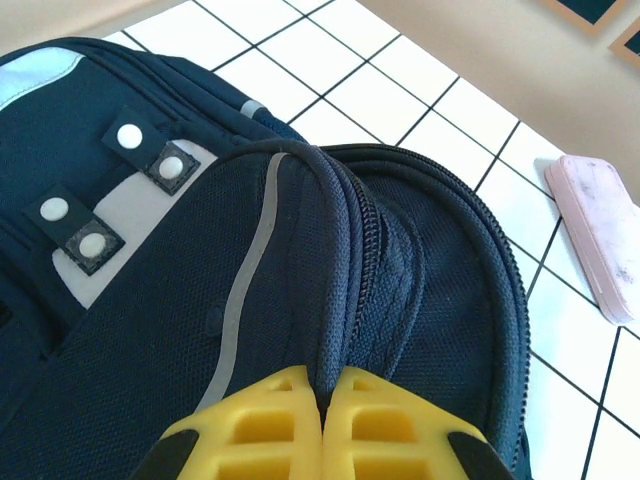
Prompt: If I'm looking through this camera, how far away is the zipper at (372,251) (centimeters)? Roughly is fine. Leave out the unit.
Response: 8

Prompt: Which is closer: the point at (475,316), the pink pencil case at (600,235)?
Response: point at (475,316)

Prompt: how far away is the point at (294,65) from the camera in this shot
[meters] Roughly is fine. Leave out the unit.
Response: 0.46

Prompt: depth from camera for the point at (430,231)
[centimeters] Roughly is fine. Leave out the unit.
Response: 10

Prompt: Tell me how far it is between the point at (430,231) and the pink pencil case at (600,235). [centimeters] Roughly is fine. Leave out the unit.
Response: 43

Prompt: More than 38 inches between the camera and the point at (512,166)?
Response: No

